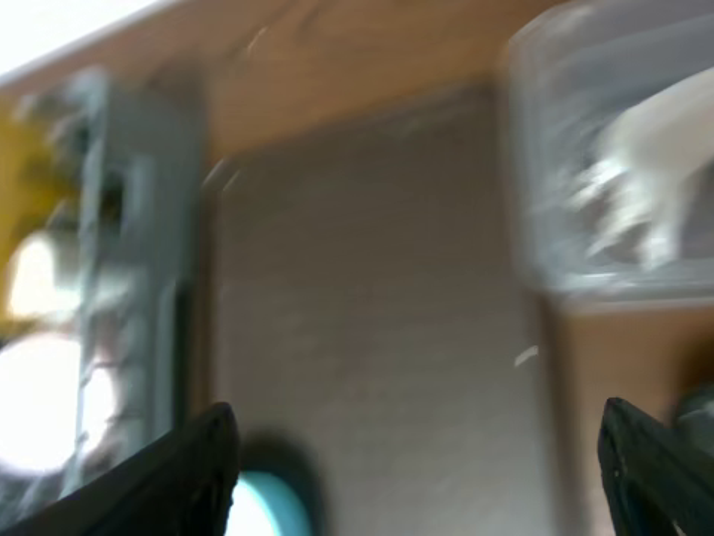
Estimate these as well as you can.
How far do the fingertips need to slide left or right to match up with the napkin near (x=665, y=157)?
Seen from the wrist camera, the napkin near (x=665, y=157) is offset from the fingertips by 0.143 meters right.
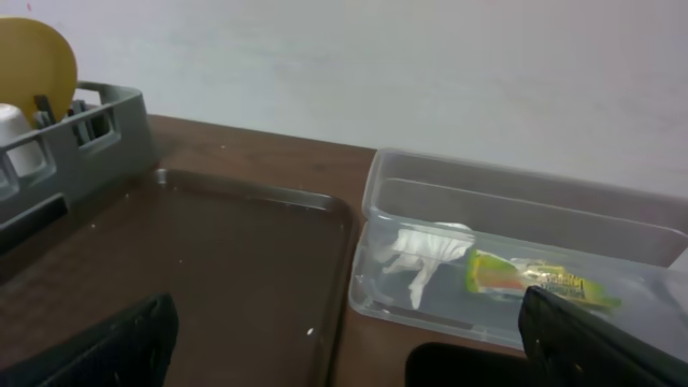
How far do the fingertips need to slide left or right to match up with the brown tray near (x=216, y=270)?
Seen from the wrist camera, the brown tray near (x=216, y=270) is offset from the fingertips by 0.119 meters left.
